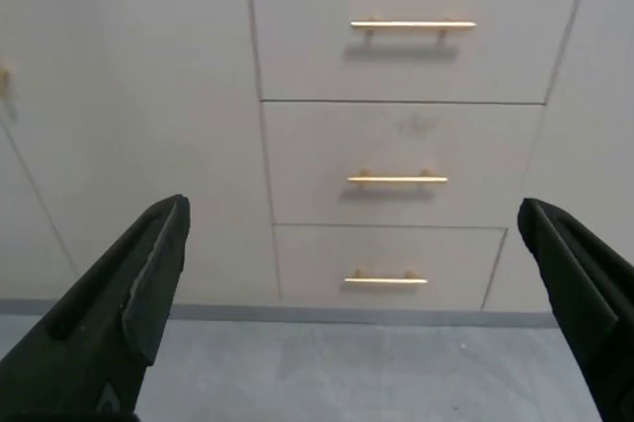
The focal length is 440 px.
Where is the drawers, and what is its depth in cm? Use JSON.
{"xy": [397, 140], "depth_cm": 63.2}
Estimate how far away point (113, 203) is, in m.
0.737
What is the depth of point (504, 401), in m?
0.809
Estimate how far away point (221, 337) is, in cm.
94.3
